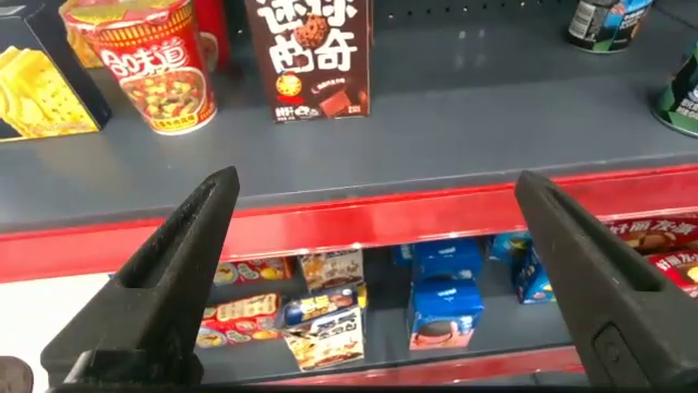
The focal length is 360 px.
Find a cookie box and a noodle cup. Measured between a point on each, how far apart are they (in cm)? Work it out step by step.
Cookie box: at (311, 55), depth ≈ 28.8 cm
Noodle cup: at (143, 55), depth ≈ 27.4 cm
Gap across the image ≈ 12.7 cm
Depth gap = 28.8 - 27.4 = 1.4 cm
Total distance = sqrt(gap across the image^2 + depth gap^2) = sqrt(12.7^2 + 1.4^2) = 12.8 cm
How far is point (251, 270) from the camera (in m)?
0.654
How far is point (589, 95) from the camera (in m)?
0.340
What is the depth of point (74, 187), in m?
0.296
